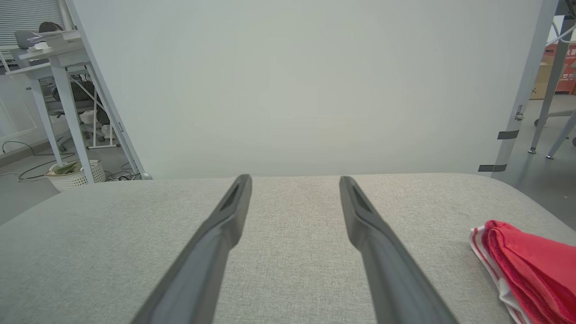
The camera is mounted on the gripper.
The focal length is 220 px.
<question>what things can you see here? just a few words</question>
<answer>gripper fingers, folded cloth, table, white panel, desk, basket</answer>
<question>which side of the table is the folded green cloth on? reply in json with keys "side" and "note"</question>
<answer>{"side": "right", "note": "the folded cloth is red and white, not green"}</answer>
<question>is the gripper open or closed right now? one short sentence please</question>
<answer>the gripper is open.</answer>
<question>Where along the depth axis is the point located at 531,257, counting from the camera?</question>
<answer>approx. 20.1cm</answer>
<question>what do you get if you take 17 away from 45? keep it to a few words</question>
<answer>it's 28</answer>
